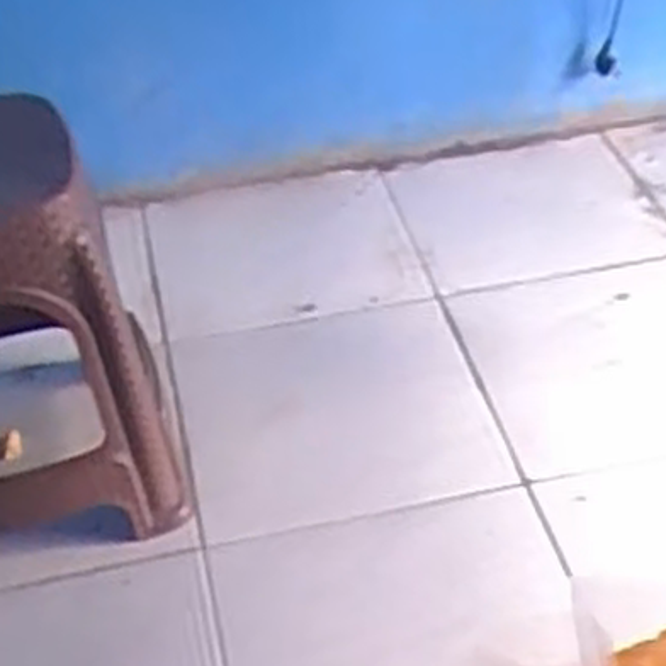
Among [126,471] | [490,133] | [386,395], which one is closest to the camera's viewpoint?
[126,471]

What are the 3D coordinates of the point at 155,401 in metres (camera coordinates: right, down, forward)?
(-0.221, 0.086, 1.654)

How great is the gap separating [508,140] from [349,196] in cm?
30.0

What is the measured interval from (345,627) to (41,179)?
65.4cm

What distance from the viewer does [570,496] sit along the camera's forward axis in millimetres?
1679

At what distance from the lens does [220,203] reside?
2.19m

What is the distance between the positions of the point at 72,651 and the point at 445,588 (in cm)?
46.0

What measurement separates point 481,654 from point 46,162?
0.77 meters

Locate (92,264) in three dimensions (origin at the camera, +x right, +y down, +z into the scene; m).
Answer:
(-0.261, -0.075, 1.444)

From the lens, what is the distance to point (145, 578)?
1.61 m

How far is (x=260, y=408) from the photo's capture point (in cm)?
205.2

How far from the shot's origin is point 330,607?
1.63 m

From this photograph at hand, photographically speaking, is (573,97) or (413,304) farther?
(573,97)

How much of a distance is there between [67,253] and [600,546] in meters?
0.75

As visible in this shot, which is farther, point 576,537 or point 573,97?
point 573,97

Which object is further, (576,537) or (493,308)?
(493,308)

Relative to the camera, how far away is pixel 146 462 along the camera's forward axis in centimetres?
163.9

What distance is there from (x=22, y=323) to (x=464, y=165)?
0.92 m

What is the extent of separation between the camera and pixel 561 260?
2264mm

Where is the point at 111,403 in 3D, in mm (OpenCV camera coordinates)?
(-267, 85, 1603)

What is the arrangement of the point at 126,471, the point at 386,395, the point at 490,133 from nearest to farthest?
1. the point at 126,471
2. the point at 386,395
3. the point at 490,133

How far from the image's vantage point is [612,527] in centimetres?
165.2

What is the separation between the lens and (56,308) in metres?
1.47
